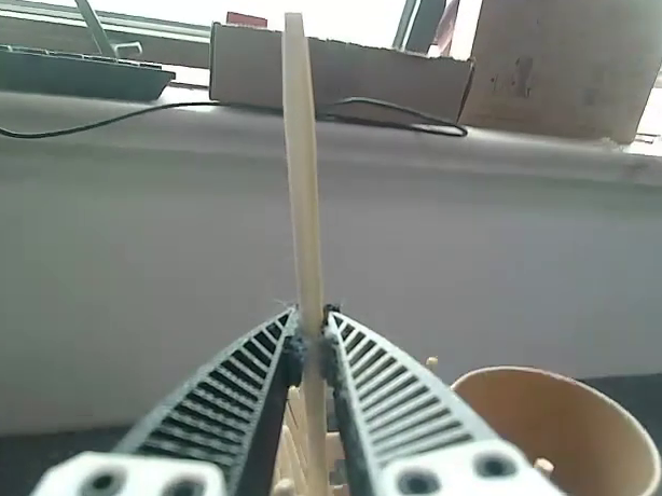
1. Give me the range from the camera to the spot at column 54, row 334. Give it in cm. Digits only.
38.1
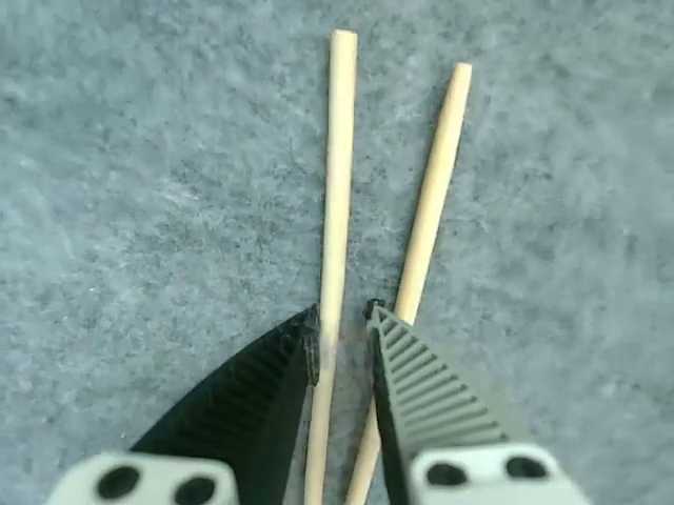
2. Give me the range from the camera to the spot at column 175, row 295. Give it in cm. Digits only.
12.4
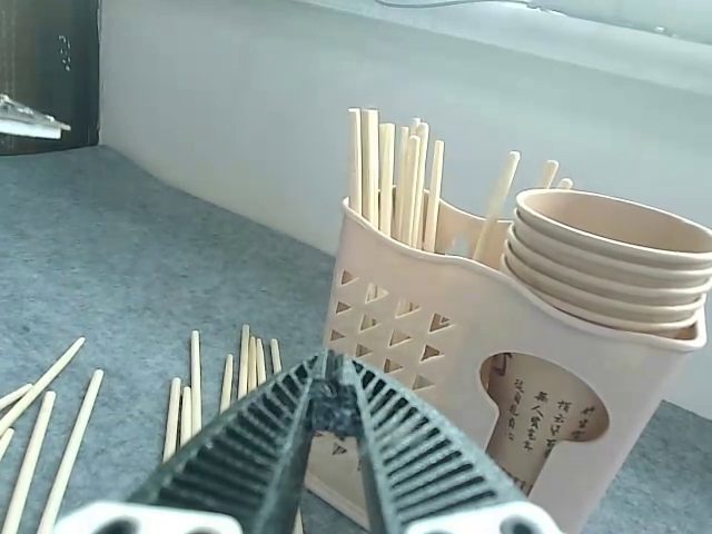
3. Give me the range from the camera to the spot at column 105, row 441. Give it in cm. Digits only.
27.0
